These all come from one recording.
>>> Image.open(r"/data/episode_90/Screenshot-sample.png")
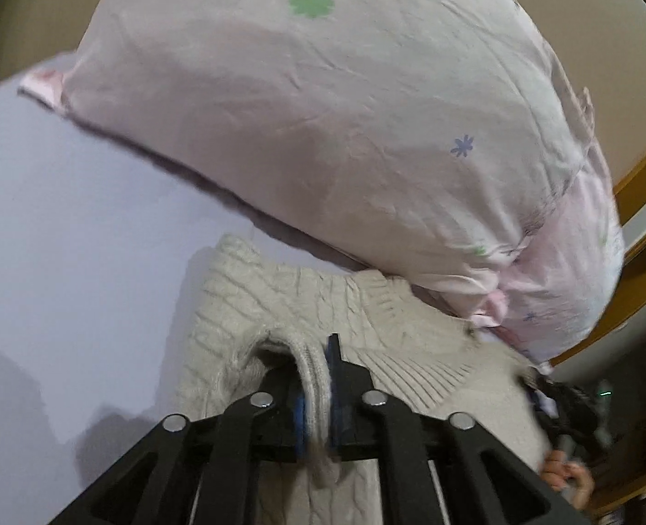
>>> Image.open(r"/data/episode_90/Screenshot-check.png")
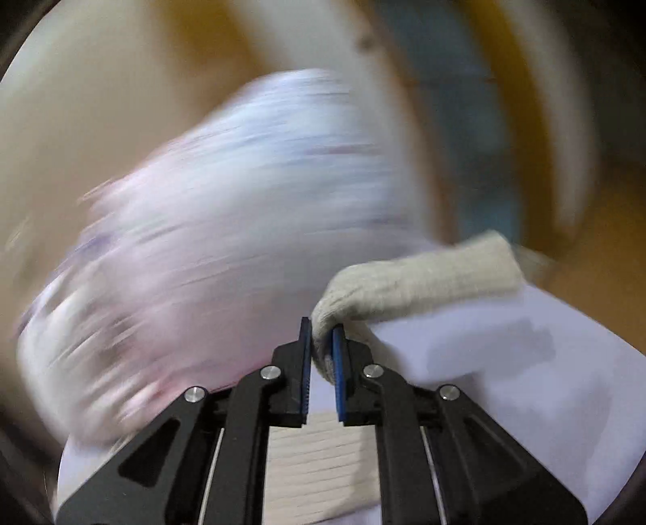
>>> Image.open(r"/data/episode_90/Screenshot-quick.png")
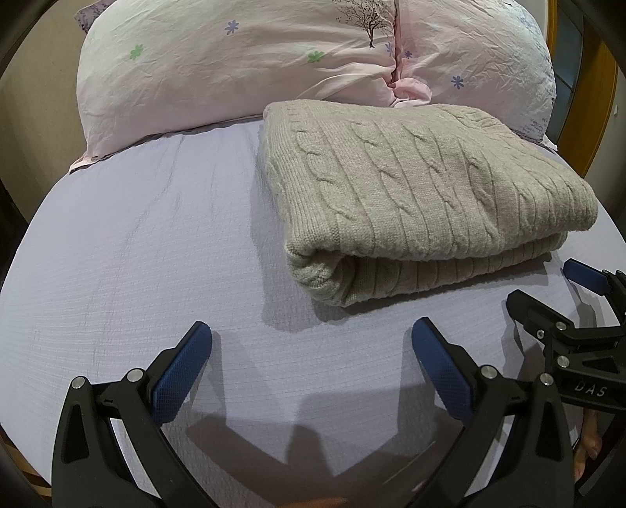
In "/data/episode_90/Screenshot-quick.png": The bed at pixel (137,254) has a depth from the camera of 14.2 cm.
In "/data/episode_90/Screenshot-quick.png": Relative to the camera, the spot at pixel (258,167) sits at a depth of 20.4 cm.
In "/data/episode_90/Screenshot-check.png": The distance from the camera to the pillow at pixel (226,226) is 22.7 cm.
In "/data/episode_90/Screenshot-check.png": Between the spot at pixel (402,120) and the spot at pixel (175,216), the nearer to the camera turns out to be the spot at pixel (175,216).
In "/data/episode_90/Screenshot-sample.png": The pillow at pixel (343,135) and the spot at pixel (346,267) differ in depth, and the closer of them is the pillow at pixel (343,135).
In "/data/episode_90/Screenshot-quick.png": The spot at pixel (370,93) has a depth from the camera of 27.1 cm.
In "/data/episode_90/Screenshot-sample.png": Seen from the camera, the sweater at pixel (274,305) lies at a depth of 15.9 cm.
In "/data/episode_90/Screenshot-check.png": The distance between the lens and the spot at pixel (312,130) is 23.4 cm.
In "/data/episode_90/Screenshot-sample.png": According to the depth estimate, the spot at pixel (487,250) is 24.3 cm from the camera.
